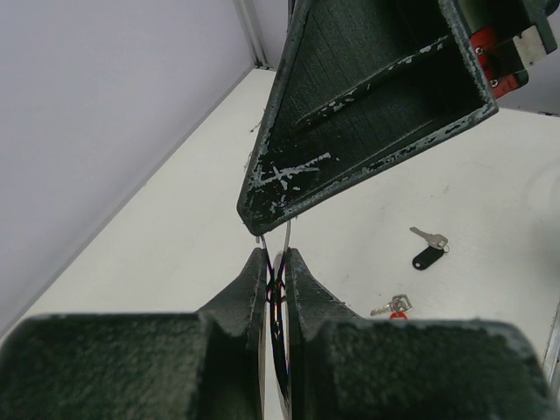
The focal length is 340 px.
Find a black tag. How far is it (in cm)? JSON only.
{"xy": [430, 254], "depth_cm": 46.9}
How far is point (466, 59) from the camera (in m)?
0.093
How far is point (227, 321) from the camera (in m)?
0.073
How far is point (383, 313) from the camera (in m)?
0.442
